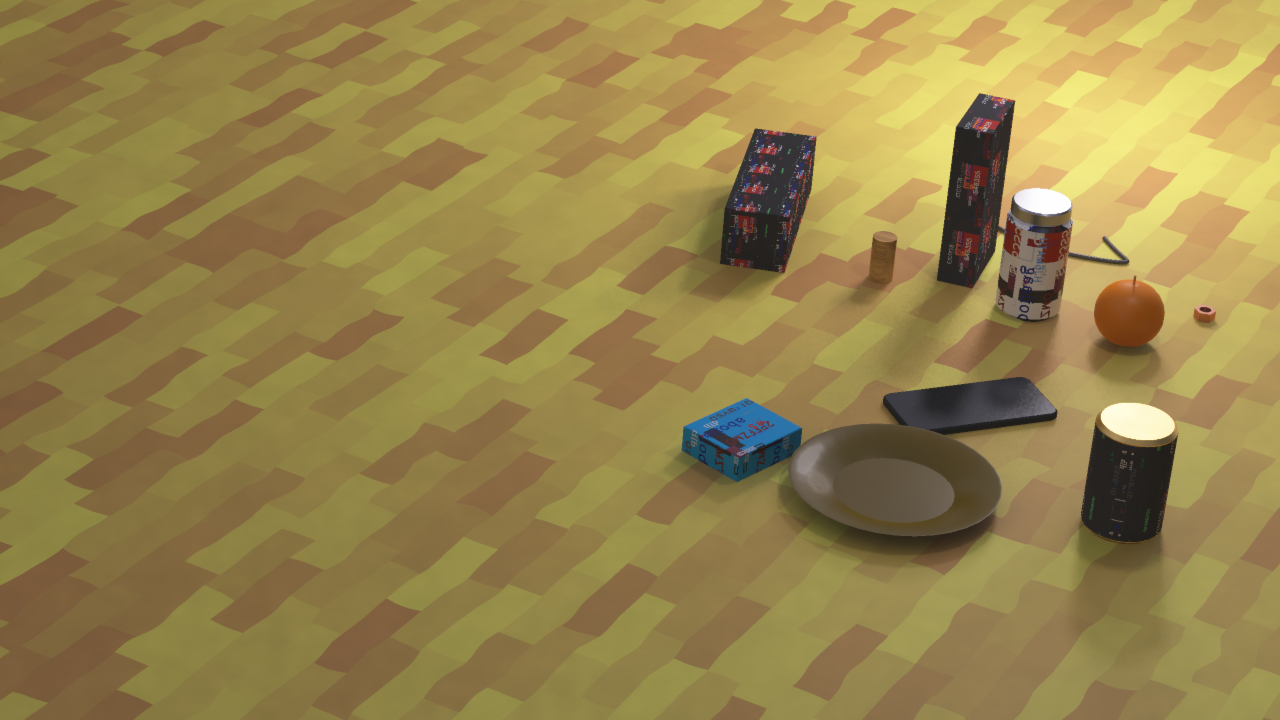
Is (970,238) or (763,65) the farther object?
(763,65)

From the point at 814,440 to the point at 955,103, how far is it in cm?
86.2

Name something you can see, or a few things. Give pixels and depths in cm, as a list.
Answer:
- jar (1034,255): 297.4 cm
- nut (1204,313): 303.5 cm

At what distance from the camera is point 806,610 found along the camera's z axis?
252.8cm

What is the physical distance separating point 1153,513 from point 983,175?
0.51 metres

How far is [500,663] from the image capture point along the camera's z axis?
243.1 cm

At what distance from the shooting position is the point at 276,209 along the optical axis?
3.14 m

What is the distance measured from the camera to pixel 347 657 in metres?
2.42

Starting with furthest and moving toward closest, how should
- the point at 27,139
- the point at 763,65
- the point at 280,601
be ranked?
the point at 763,65, the point at 27,139, the point at 280,601

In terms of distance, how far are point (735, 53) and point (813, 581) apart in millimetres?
1164

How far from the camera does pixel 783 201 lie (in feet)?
10.10

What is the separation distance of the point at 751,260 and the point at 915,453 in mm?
402

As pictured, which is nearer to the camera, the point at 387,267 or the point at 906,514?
the point at 906,514

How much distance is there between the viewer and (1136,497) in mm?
2624

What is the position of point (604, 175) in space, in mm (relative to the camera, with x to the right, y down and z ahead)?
(-40, -205, 3260)

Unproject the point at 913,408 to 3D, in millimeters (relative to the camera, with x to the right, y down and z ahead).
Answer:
(264, 47, 2829)

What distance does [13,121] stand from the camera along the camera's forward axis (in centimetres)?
328.9

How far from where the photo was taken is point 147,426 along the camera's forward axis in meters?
2.73
